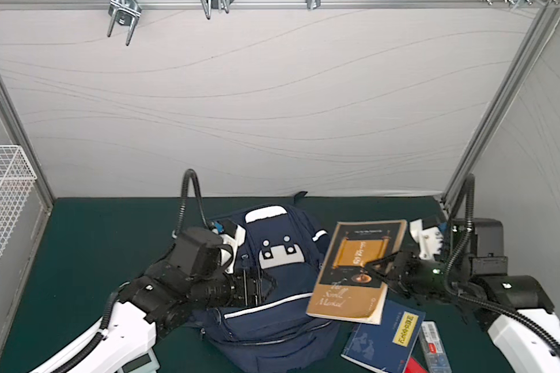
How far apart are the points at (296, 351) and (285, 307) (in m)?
0.104
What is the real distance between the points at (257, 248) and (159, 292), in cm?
51.9
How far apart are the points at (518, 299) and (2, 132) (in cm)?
111.1
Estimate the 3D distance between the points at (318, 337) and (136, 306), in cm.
48.9
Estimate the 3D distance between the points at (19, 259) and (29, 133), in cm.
33.8
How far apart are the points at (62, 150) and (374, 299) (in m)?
0.882
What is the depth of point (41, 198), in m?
1.232
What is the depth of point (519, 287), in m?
0.537
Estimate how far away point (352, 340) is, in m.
0.950
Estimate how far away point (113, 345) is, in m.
0.497
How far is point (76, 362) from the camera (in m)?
0.463
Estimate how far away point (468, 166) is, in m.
1.162
